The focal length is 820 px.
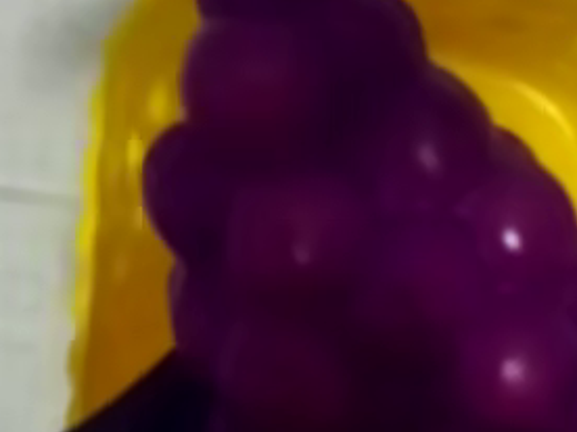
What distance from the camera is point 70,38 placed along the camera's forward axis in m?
0.289

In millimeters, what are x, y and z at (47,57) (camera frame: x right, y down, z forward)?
(-91, -57, 290)

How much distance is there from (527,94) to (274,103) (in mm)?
183

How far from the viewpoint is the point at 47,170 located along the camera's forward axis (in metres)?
0.289

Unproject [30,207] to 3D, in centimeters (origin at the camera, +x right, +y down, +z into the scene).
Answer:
(-9.5, -0.2, 28.9)

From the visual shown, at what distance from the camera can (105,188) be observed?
186mm

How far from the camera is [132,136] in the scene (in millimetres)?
184

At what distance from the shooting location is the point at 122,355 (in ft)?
0.618

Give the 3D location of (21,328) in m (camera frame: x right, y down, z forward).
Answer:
(-0.100, 0.042, 0.288)

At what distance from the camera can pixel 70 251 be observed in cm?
28.7

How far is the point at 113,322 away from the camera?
188 millimetres

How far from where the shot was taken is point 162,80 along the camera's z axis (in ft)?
0.596

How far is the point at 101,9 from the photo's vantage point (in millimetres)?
289
